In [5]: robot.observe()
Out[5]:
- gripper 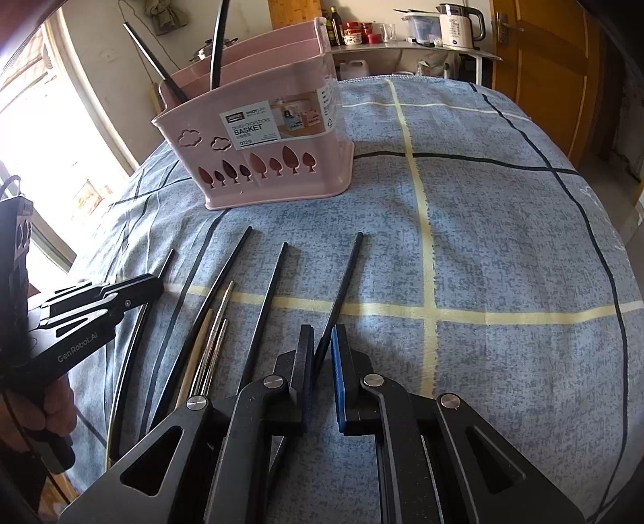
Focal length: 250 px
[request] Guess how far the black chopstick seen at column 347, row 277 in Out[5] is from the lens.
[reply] 5.7 in
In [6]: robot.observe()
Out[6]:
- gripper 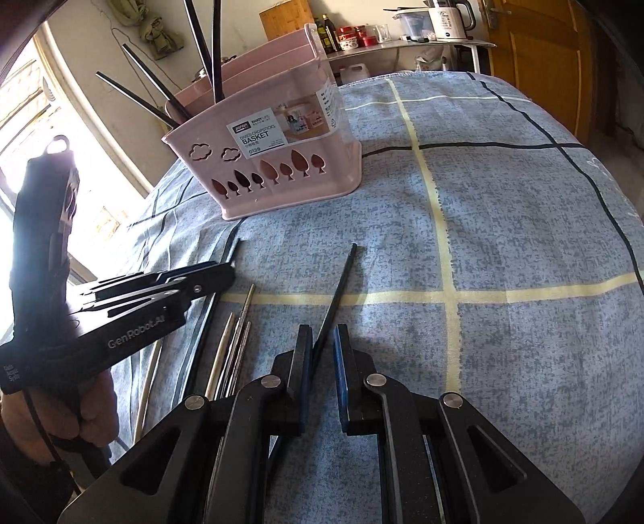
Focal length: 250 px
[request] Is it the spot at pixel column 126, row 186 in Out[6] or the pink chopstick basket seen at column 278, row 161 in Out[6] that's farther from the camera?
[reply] the spot at pixel column 126, row 186 in Out[6]
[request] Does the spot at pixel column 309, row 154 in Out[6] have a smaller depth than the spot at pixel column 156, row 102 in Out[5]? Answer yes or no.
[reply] yes
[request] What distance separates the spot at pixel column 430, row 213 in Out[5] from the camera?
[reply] 6.2 in
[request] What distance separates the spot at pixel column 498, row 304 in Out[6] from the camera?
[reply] 4.0 in
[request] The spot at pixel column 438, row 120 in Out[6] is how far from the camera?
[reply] 8.6 in
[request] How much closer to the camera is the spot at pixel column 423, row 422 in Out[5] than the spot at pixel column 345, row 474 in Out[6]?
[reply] 0.9 in
